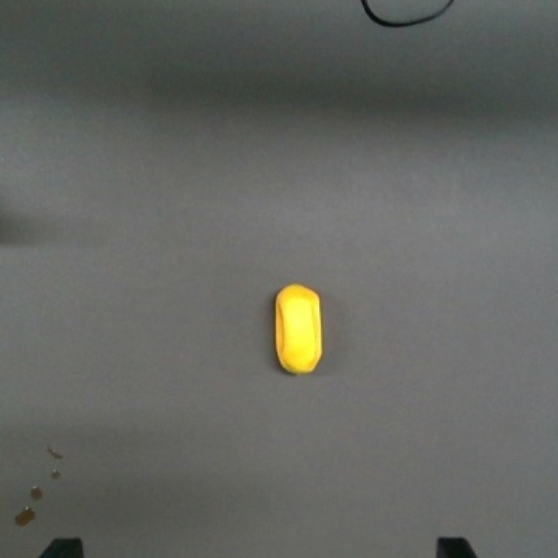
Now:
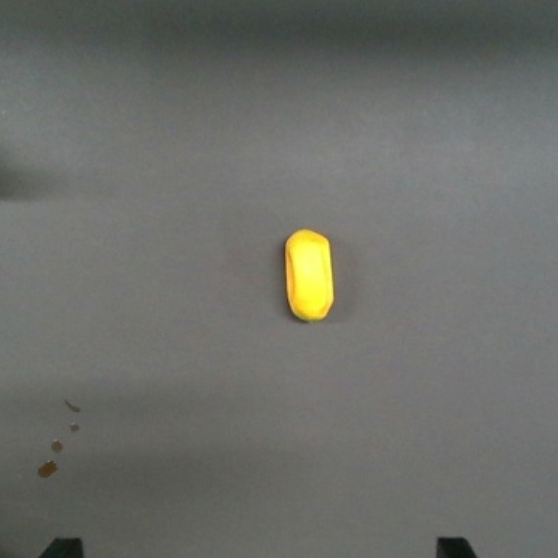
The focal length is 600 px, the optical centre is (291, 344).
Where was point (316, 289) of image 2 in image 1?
[305, 342]
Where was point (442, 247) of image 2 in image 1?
[428, 305]
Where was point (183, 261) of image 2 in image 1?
[174, 311]
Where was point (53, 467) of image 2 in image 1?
[31, 515]
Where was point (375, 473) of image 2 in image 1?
[359, 528]
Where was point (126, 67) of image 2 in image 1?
[126, 122]
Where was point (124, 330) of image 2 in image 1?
[111, 378]
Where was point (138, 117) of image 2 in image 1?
[136, 169]
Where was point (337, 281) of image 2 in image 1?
[325, 335]
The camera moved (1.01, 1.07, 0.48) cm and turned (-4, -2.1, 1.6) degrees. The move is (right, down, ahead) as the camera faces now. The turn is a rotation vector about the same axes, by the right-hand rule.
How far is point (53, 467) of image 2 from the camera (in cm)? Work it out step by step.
Match in image 1: (31, 515)
Lens distortion: small
With the camera's turn undone = (31, 515) rotated by (4, 2.1, -1.6) degrees = (65, 475)
Disparity in x = 65 - 53 = 12 px
Pixels from centre = 65 - 291 = -226 px
Depth = (focal length * move right - pixels from centre * move ahead) / disparity = (600 * 1.01 - (-226) * 0.48) / 12 = (606 - (-108.48)) / 12 = 714.48 / 12 = 59.5 cm
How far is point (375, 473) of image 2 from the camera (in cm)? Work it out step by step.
Match in image 1: (359, 528)
Lens distortion: small
With the camera's turn undone = (359, 528) rotated by (4, 2.1, -1.6) degrees = (384, 482)
Disparity in x = 384 - 375 = 9 px, too small to triangulate
Estimated depth ≈ 61.3 cm
